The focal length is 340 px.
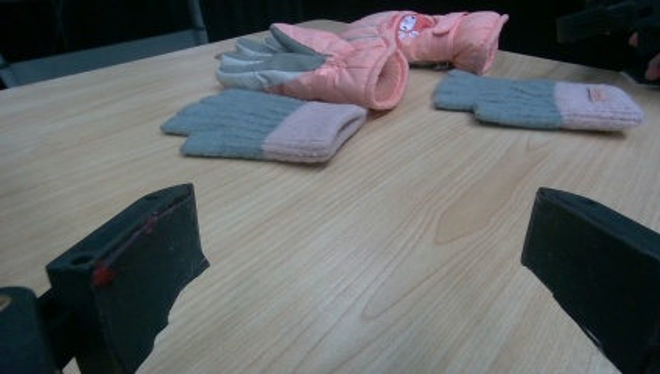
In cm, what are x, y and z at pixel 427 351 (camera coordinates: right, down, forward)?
(3.8, 6.3, 12.9)

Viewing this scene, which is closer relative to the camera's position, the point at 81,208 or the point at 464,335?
the point at 464,335

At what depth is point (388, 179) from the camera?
0.722ft

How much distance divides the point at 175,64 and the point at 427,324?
441 mm

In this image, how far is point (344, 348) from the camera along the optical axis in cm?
13.0

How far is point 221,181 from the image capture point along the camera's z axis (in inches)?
8.79

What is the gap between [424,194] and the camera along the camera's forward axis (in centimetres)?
20.7

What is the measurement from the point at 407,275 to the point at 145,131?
24.7cm

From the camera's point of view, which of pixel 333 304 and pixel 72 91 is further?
pixel 72 91

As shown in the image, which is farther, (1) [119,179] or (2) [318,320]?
(1) [119,179]

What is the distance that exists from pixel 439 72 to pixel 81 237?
369 millimetres

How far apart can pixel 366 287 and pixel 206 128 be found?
0.187m

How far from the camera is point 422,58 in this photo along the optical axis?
1.257 feet

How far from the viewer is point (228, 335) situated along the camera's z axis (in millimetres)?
136

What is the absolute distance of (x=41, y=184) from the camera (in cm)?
22.5

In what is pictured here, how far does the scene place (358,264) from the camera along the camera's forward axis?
164 mm

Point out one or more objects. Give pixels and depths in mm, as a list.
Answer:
- smooth matt wood-grain table (389, 234): 180 mm
- grey knit glove (265, 123): 261 mm

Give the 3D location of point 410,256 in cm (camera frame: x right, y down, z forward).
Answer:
(4.1, 3.5, 16.7)
